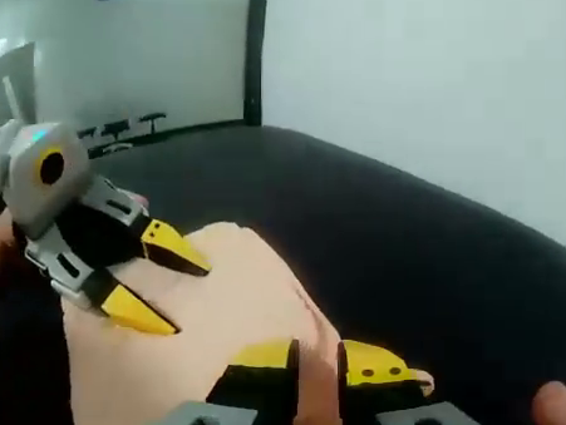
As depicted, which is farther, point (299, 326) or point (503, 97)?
point (503, 97)

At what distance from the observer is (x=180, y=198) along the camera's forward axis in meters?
0.34

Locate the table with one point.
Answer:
[449, 257]

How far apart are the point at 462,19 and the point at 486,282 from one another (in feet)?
1.33

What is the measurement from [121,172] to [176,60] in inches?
18.13

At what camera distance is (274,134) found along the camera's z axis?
27.47 inches

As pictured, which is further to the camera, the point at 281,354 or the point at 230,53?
the point at 230,53

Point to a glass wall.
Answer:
(111,44)

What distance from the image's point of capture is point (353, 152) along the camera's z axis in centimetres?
55.5

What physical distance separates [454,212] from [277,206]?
0.782ft

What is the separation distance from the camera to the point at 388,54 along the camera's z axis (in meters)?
0.41

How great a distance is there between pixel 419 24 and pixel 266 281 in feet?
1.59

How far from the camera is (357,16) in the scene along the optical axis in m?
0.44

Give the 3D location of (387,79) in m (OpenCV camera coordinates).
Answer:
(0.193, -0.262, 0.438)

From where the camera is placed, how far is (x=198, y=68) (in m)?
0.74

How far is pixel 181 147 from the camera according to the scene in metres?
0.60

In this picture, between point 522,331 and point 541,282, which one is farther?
point 541,282

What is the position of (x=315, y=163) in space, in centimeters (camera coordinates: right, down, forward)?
(5.8, -8.9, 47.1)

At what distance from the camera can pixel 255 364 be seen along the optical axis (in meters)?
0.08
